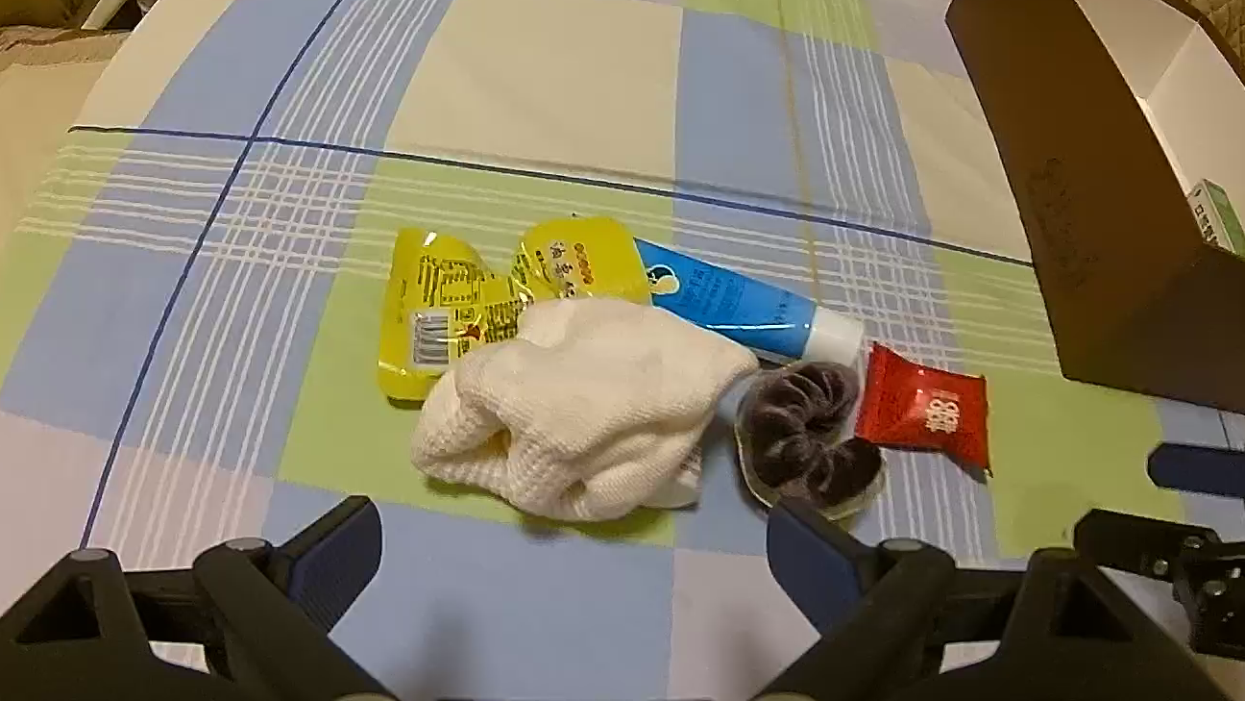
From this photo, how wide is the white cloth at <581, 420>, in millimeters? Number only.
80
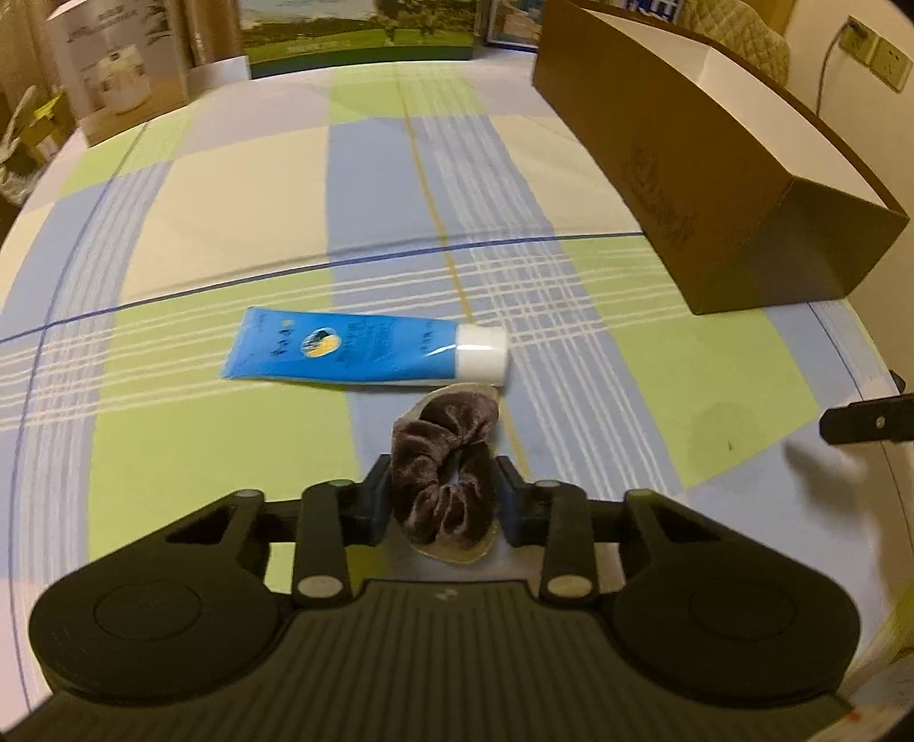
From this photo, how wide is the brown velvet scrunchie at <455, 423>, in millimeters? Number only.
32
